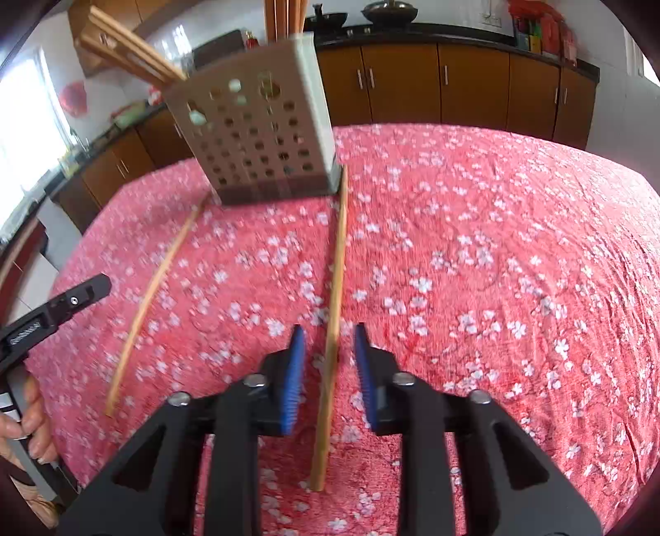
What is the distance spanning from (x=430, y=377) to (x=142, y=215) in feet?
1.358

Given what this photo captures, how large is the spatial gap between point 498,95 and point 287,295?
1524 mm

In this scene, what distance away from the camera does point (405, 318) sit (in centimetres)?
13.9

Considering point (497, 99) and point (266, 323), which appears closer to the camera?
point (266, 323)

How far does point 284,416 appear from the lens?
65 mm

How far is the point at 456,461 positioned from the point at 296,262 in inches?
6.31

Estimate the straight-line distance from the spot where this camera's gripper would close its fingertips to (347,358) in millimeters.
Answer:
15

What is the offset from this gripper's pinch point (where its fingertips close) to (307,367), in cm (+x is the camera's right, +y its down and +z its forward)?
(-1.3, 1.8, 0.3)

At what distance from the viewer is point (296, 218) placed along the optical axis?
0.700ft

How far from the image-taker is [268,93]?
0.152m

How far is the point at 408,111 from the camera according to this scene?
1.114 m

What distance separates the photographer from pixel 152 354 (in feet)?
0.500

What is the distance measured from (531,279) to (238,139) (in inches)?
9.87

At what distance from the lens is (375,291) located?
15.4 cm

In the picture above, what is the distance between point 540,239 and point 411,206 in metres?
0.115

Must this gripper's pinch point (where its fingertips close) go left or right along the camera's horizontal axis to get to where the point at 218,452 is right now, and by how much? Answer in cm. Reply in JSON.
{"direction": "left", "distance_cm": 2.8}

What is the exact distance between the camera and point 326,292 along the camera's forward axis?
0.527ft

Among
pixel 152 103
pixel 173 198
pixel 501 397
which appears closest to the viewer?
pixel 501 397

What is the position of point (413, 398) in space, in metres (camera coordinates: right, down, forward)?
(0.025, 0.039, 0.066)

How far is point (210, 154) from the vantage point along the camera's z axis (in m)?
0.202

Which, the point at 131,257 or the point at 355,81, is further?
the point at 355,81

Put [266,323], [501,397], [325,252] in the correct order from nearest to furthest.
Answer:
[501,397] → [266,323] → [325,252]

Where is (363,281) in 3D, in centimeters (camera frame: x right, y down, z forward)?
(2.1, 0.9, 16.0)

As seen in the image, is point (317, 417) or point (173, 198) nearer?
point (317, 417)

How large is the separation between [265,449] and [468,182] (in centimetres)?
26.2

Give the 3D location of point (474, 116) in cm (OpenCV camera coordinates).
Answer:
(79.2, -83.4, 104.8)

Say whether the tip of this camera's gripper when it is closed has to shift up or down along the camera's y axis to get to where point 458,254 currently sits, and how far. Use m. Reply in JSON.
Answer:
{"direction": "up", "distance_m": 0.046}
